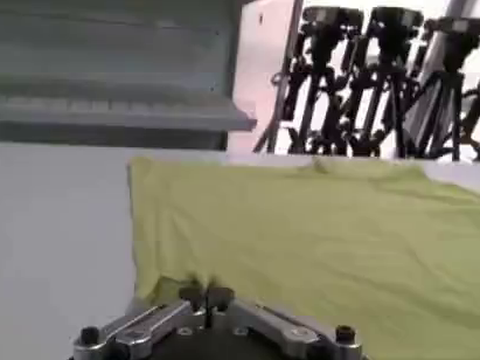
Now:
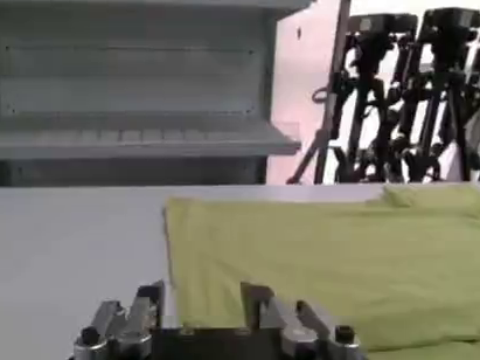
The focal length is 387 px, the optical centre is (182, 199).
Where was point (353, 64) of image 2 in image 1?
[308, 52]
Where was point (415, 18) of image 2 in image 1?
[362, 13]
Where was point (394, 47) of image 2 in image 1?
[344, 38]
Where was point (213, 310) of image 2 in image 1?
[165, 236]
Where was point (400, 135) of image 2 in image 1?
[346, 119]
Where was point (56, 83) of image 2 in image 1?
[27, 49]
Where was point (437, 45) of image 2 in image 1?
[382, 39]
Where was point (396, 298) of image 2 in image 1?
[303, 234]
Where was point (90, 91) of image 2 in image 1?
[61, 60]
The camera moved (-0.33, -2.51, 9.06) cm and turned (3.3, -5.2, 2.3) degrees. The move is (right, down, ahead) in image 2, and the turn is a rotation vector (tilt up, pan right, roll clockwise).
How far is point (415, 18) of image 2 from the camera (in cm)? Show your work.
In image 1: (362, 13)
Lens distortion: small
Corrected for the turn = (362, 13) rotated by (-3.3, 5.2, -2.3) degrees = (394, 24)
Parallax in x = 394 - 415 = -21 px
Pixels from centre = 394 - 182 = 212 px
Depth = (focal length * move right - pixels from centre * move ahead) / parallax = (387 * (-0.33) - 212 * 9.06) / (-21) = (-127.71 - 1920.72) / (-21) = -2048.43 / (-21) = 97.5 cm
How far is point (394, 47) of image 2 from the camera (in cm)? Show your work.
In image 1: (344, 38)
Lens distortion: small
Corrected for the turn = (344, 38) rotated by (-3.3, 5.2, -2.3) degrees = (376, 50)
Parallax in x = 376 - 394 = -18 px
Pixels from centre = 376 - 182 = 194 px
Depth = (focal length * move right - pixels from centre * move ahead) / parallax = (387 * (-0.33) - 194 * 9.06) / (-18) = (-127.71 - 1757.64) / (-18) = -1885.35 / (-18) = 104.7 cm
